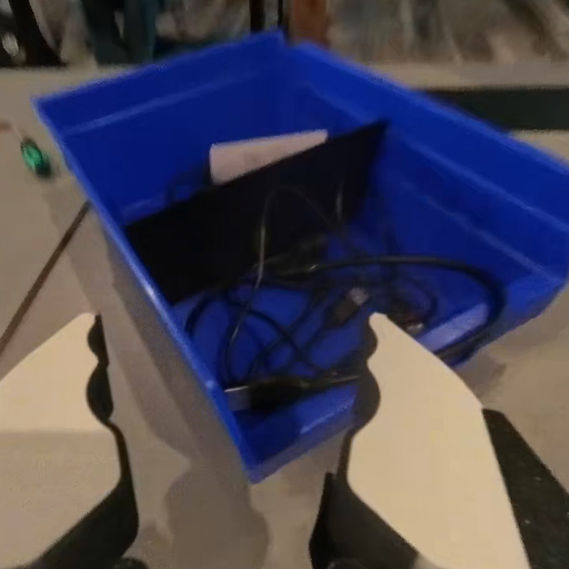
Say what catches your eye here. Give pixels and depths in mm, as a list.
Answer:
- blue bin (436, 188): 299 mm
- dark divider (252, 215): 283 mm

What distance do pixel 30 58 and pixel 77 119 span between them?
219.3cm

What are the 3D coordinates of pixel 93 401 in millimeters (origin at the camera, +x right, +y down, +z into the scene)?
(-42, 26, 84)

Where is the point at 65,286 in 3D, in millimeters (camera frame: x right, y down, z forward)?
(-174, 4, 314)

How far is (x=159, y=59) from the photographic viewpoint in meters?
2.205

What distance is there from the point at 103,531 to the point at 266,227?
24.7 cm

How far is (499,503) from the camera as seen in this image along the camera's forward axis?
0.228 ft

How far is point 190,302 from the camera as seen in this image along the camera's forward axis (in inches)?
11.77

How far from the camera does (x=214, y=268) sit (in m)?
0.292

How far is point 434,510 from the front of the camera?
0.067 metres

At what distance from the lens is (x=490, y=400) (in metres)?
0.256

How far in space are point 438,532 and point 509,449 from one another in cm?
2.6

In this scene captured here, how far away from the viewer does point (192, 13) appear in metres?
3.153

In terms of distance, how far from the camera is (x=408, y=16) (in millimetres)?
2952
